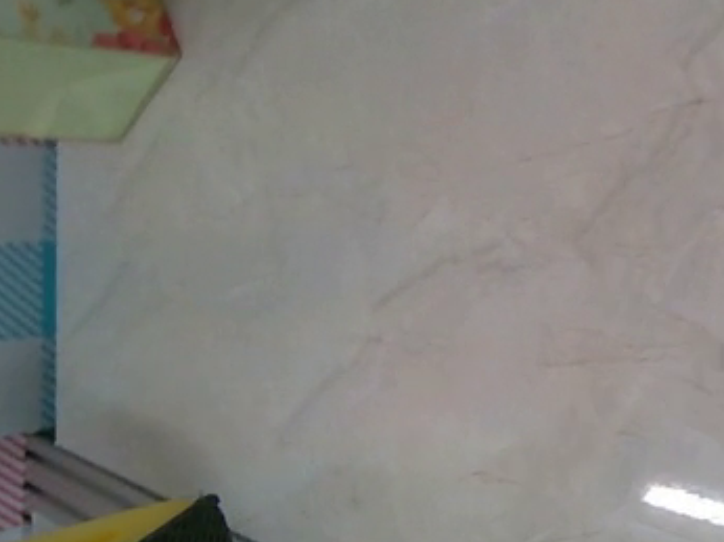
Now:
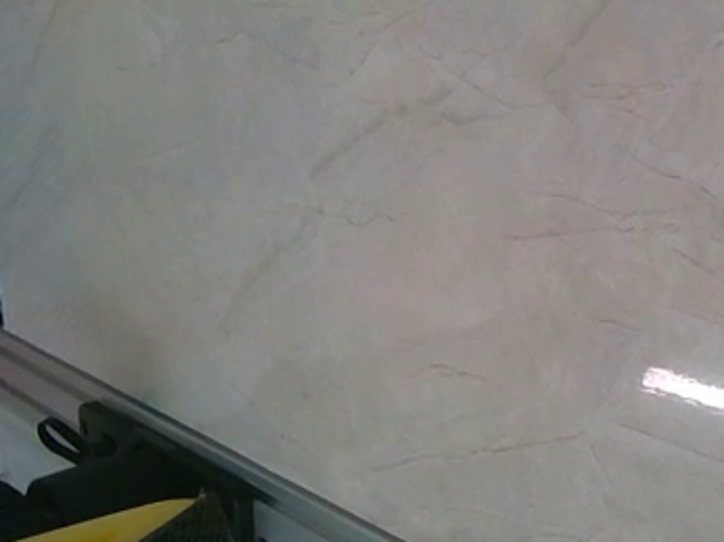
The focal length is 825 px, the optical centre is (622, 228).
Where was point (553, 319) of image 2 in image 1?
[580, 432]
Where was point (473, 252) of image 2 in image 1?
[513, 376]
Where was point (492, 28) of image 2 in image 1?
[534, 197]
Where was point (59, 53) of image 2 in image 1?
[142, 198]
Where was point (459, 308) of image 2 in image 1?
[499, 424]
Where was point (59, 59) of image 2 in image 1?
[141, 204]
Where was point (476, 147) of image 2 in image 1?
[517, 291]
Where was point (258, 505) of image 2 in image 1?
out of view
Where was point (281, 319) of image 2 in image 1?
[336, 433]
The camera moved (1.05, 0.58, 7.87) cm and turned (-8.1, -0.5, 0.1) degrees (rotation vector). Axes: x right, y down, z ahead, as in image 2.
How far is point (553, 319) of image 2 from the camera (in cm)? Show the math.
Same point in image 1: (580, 432)
Lens distortion: small
With the camera's turn undone = (580, 432) rotated by (8.1, 0.5, -0.1) degrees = (588, 312)
Shift in x = 588 - 553 = 35 px
Pixels from centre = 588 - 622 = -34 px
Depth = (focal length * move right - pixels from centre * move ahead) / shift = (825 * 1.05 - (-34) * 7.87) / 35 = (866.25 - (-267.58)) / 35 = 1133.83 / 35 = 32.4 cm
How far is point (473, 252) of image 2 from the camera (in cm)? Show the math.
Same point in image 1: (513, 376)
Lens distortion: small
With the camera's turn undone = (513, 376) rotated by (8.1, 0.5, -0.1) degrees = (522, 258)
Shift in x = 522 - 473 = 49 px
Pixels from centre = 522 - 622 = -100 px
Depth = (focal length * move right - pixels from centre * move ahead) / shift = (825 * 1.05 - (-100) * 7.87) / 49 = (866.25 - (-787)) / 49 = 1653.25 / 49 = 33.7 cm
